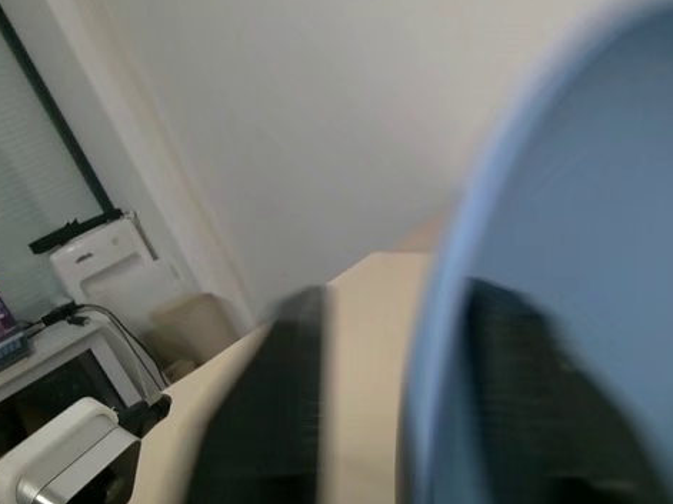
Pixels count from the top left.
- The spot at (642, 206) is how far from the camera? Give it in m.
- 0.137 m
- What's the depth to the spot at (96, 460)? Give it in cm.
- 19.3 cm
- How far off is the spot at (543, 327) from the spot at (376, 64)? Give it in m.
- 0.853 m
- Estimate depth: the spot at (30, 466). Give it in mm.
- 181 mm
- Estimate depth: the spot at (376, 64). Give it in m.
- 0.875 m
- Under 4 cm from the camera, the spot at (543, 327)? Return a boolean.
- False
